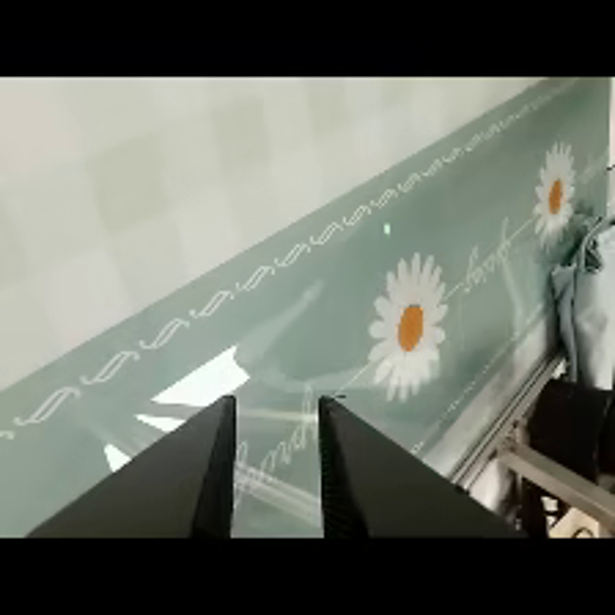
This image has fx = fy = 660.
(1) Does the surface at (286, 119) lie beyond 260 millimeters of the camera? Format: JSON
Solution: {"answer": true}
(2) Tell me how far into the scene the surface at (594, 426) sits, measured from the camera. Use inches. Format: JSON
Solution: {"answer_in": 27.0}
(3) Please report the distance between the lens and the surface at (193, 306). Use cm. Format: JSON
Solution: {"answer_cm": 34.6}
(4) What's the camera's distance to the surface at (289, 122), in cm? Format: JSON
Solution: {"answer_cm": 37.8}
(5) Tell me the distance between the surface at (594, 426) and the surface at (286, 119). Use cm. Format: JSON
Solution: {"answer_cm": 50.0}
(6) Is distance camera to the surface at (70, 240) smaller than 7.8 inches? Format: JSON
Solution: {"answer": false}
